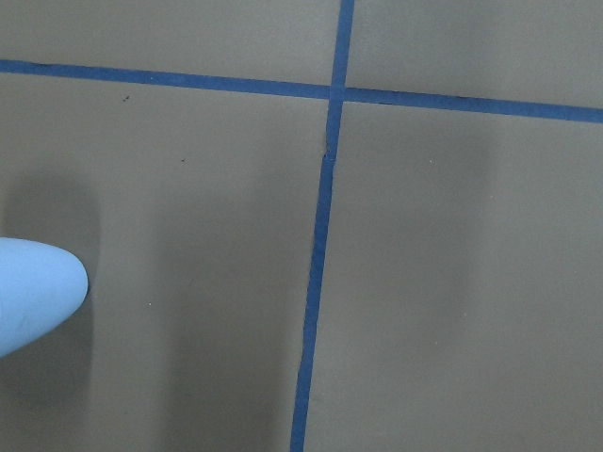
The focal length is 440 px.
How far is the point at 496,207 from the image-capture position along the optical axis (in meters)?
0.313

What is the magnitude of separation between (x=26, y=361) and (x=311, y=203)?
0.841 ft

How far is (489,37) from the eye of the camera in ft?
1.023

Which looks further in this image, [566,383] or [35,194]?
[35,194]

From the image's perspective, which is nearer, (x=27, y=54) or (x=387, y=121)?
(x=387, y=121)

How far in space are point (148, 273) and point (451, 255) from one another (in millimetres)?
227

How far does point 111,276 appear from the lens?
1.103 feet

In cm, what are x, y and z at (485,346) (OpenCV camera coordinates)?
(13.2, 8.8, 31.5)

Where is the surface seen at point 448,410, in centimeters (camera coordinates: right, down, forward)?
(10.7, 13.6, 31.8)

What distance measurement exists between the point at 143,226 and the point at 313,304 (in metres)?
0.142

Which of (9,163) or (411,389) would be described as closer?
(411,389)

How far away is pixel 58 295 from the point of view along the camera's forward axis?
0.289 metres

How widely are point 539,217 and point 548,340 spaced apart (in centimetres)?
8.9

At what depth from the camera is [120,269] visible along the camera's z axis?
336 millimetres

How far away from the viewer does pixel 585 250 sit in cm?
30.9

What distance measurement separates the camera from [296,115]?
1.060 feet

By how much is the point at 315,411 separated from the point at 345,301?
0.086m

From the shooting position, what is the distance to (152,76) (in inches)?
13.02

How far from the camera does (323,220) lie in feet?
1.059

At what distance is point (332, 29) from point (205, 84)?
0.102 meters

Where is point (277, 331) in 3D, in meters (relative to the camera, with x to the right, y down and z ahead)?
(-0.019, 0.081, 0.327)
